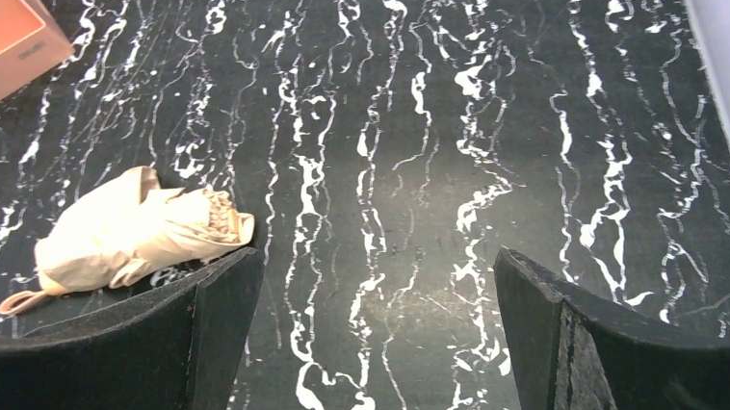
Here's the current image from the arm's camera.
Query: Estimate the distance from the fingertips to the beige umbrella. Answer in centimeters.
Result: Around 28.1 centimetres.
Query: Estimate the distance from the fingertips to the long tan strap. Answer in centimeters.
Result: Around 42.9 centimetres.
